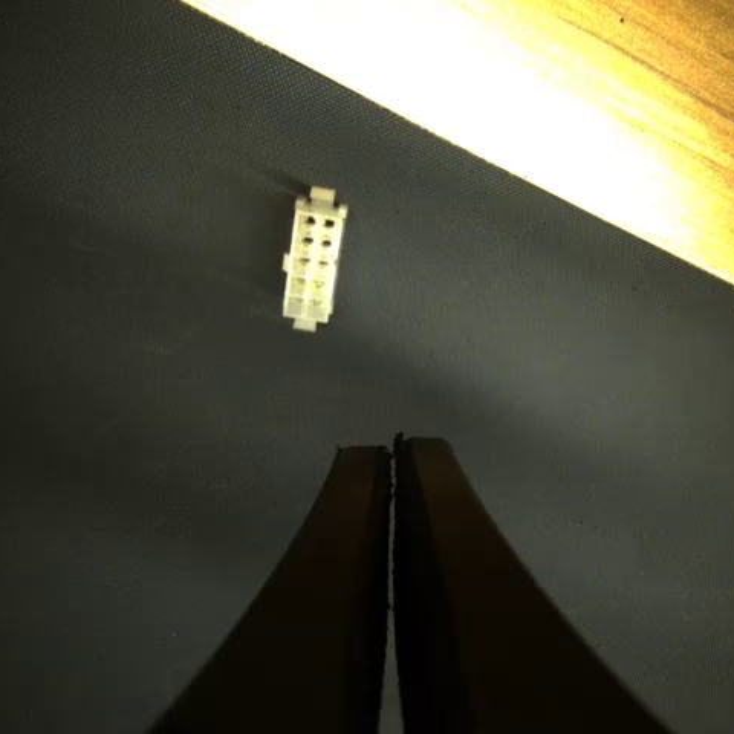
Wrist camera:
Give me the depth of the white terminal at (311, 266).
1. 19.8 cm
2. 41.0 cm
1. 19.8 cm
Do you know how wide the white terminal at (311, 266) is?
1.1 cm
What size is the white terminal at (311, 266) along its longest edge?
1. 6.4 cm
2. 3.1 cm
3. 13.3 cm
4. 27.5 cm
2. 3.1 cm
